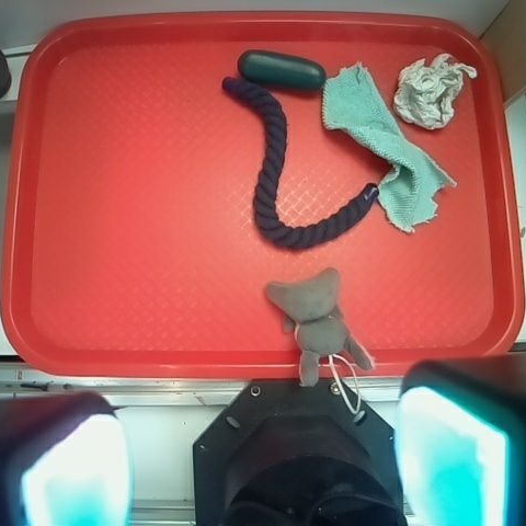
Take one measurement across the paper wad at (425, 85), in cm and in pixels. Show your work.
True size ≈ 5.1 cm
Opposite edges: (400, 71), (453, 102)
Size in pixels = √((453 - 400)² + (102 - 71)²) = 61 px
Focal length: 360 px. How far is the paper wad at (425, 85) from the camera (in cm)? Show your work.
Depth = focal length · true size / size in pixels = 360 · 5.1 / 61 = 30.1 cm
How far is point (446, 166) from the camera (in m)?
0.293
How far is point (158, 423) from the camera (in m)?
0.275
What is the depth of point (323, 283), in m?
0.251
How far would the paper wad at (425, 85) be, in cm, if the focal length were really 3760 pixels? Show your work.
Depth = focal length · true size / size in pixels = 3760 · 5.1 / 61 = 314.4 cm
